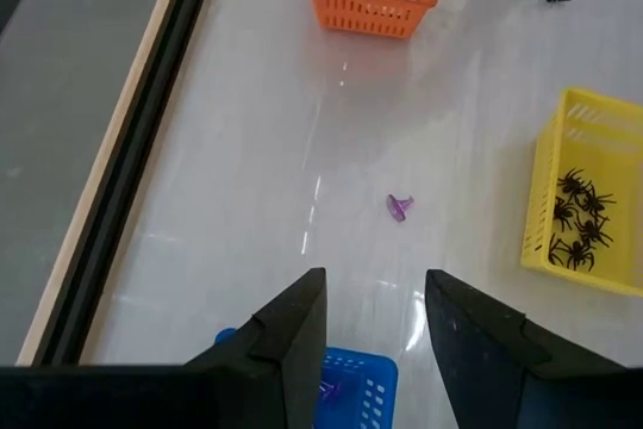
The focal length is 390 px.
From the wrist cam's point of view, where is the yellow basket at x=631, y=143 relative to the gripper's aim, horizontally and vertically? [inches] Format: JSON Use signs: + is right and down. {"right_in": 9.3, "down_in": -0.1}
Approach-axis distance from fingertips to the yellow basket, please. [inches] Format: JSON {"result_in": 9.2}
